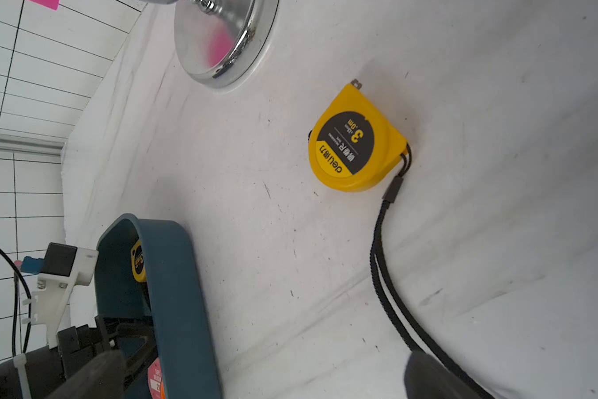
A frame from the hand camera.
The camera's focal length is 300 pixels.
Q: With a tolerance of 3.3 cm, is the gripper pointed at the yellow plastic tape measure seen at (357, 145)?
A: Nope
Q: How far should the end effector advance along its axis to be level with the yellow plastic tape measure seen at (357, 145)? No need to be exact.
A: Around 0.12 m
